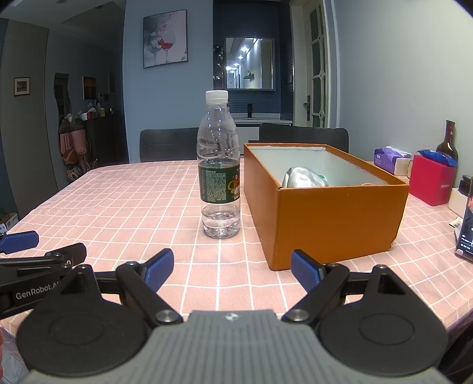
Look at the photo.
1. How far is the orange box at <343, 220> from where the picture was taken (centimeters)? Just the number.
26.0
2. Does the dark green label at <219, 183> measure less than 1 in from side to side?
No
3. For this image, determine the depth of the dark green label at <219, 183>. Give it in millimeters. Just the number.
317
